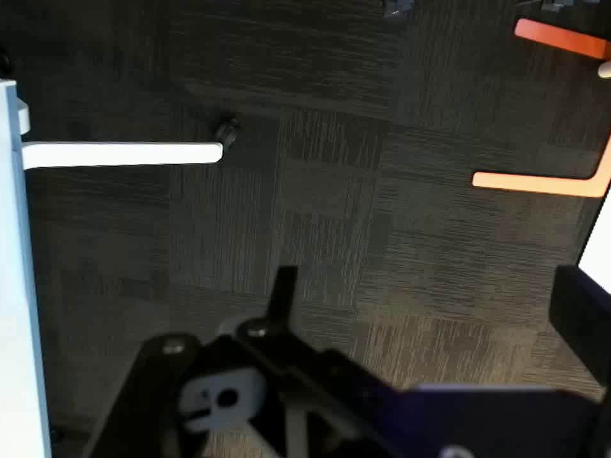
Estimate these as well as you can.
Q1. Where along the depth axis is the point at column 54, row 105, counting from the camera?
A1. around 1.38 meters

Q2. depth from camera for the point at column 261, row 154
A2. around 1.37 meters

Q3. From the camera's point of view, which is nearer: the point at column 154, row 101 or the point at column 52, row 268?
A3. the point at column 154, row 101

